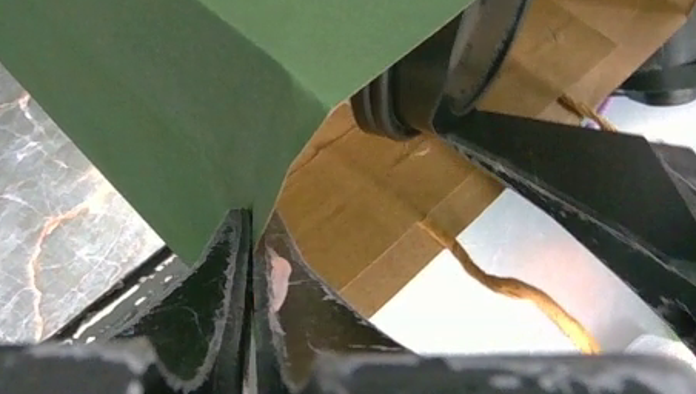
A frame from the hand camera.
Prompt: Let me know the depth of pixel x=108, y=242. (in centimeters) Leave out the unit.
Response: 35.0

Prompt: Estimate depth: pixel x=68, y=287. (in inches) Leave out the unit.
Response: 13.4

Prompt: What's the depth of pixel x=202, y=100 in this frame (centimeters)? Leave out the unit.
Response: 12.1

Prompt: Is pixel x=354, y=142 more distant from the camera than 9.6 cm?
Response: yes

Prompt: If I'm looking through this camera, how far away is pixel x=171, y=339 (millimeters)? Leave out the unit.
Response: 79

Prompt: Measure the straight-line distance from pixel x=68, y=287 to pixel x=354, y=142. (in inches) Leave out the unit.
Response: 8.0

